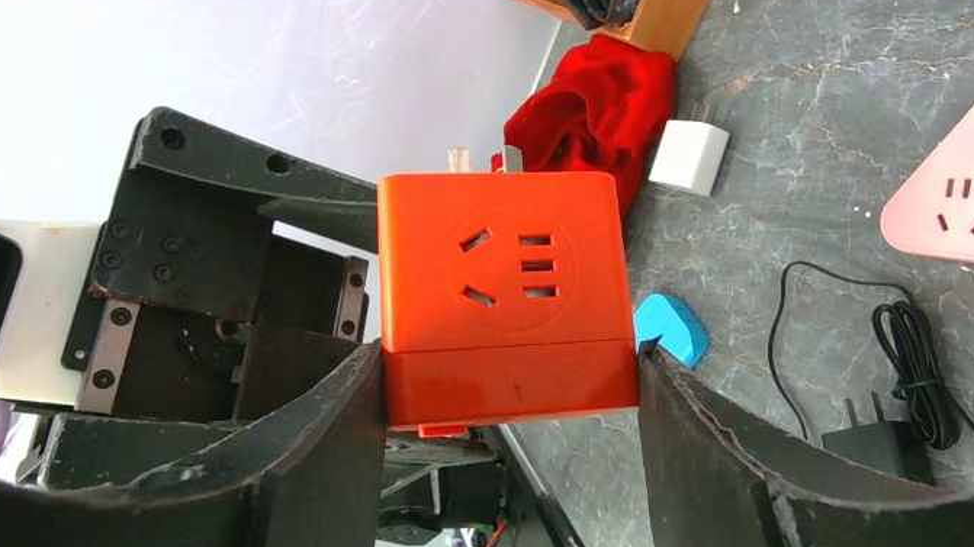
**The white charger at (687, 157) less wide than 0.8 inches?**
No

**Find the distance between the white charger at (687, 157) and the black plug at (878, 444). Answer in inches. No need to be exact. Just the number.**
8

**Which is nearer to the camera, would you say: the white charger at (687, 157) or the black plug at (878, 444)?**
black plug

